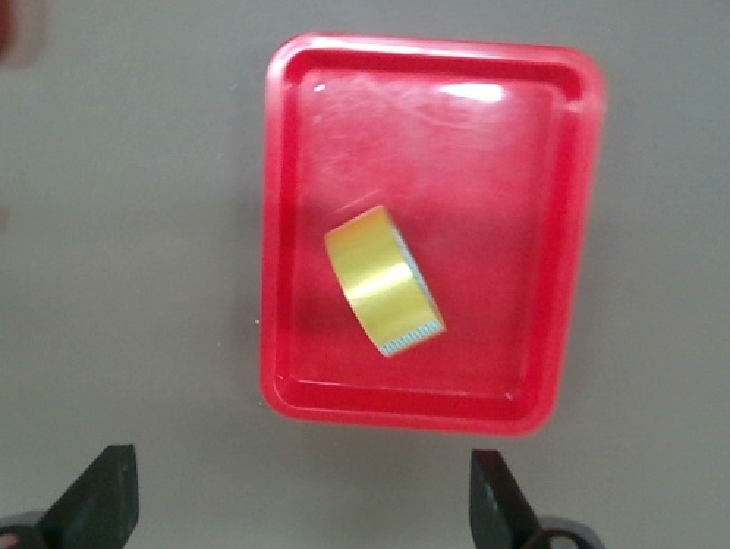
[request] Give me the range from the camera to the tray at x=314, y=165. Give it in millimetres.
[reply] 485
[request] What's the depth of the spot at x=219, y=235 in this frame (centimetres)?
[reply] 50.6
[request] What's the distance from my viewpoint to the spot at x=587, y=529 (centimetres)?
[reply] 58.0
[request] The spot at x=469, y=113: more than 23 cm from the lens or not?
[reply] Yes.
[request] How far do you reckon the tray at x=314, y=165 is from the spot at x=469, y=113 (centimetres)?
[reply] 13.7
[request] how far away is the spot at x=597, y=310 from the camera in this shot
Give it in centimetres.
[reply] 51.8
